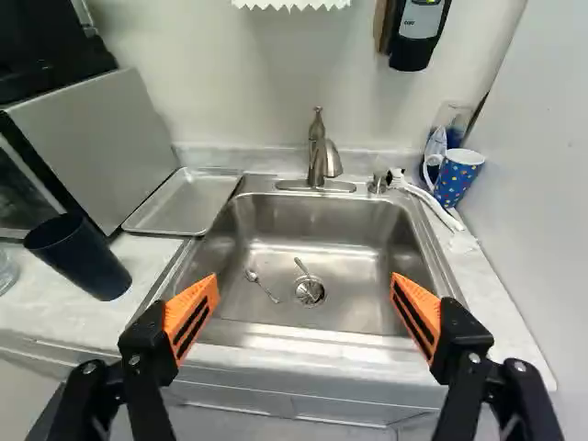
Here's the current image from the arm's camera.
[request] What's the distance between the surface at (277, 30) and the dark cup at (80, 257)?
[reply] Around 61.3 centimeters, point to point.
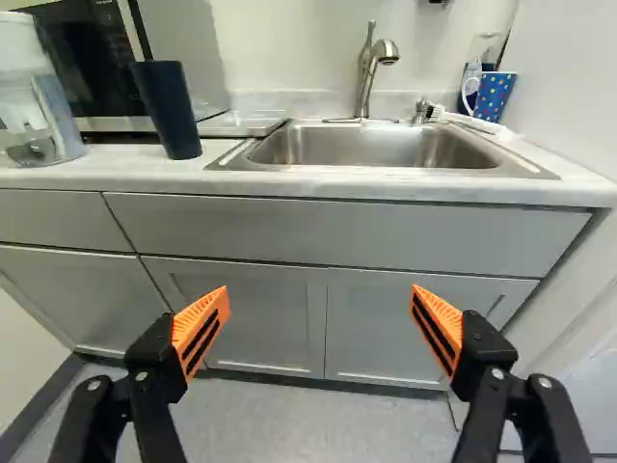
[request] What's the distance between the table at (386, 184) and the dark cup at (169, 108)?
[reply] Around 39.8 centimeters, point to point.
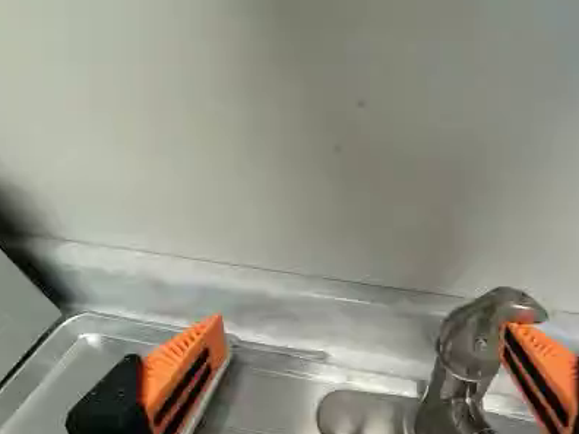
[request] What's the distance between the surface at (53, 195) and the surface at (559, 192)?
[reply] Around 49.3 centimeters, point to point.
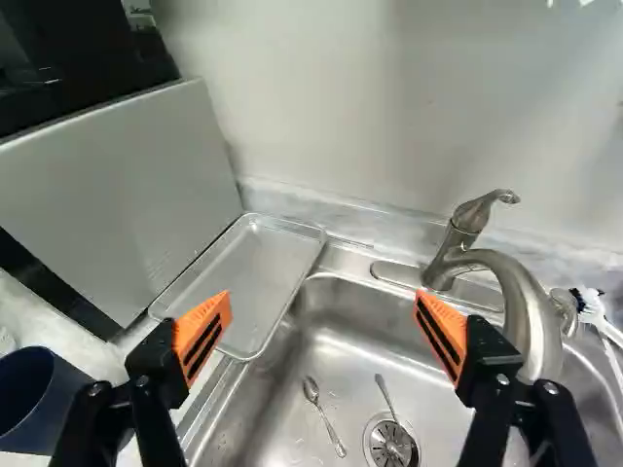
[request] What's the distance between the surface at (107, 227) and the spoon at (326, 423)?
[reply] Around 50.4 centimeters, point to point.
